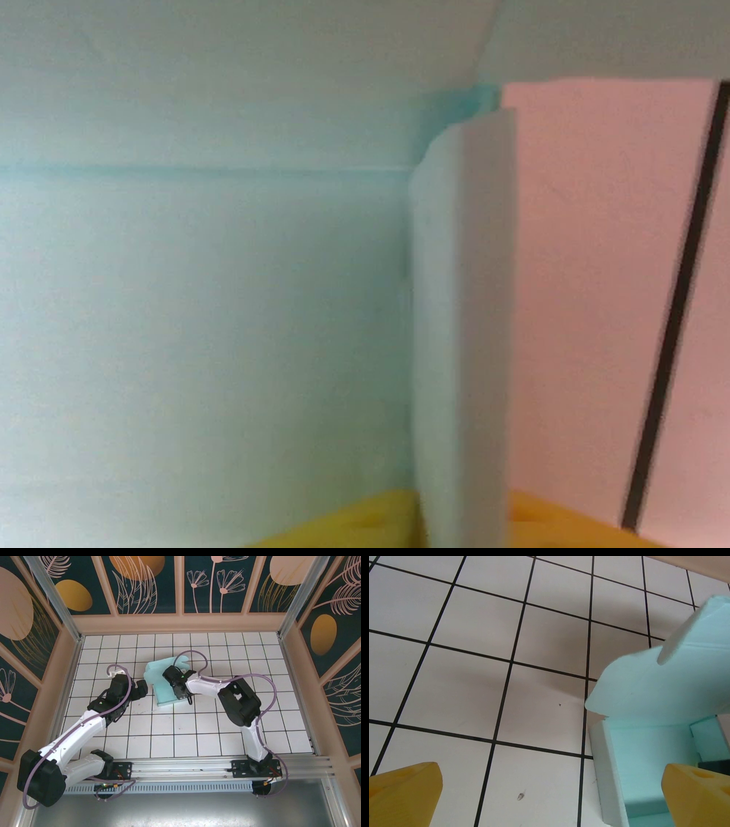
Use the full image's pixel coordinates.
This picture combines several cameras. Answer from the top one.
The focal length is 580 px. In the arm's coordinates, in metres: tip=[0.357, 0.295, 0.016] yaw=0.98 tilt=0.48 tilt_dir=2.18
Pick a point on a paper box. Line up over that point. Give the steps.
Paper box: pixel (184, 314)
Spot straight below the gripper: (444, 518)
Error right in the image ≈ -0.039 m
Error up in the image ≈ 0.034 m
Image right, in the arm's axes = (cos(yaw), sin(yaw)) = (cos(0.98), sin(0.98)) = (0.557, 0.830)
Image up, in the arm's axes = (-sin(yaw), cos(yaw)) = (-0.830, 0.557)
Move = error right · image right + error up · image up = -0.039 · (0.557, 0.830) + 0.034 · (-0.830, 0.557) = (-0.050, -0.013) m
Target = tip + move = (0.357, 0.295) + (-0.050, -0.013) = (0.307, 0.282) m
Length of the move = √((-0.050)² + (-0.013)²) = 0.052 m
Lined up to begin with (within 0.02 m)? 0.052 ≥ 0.02, so no
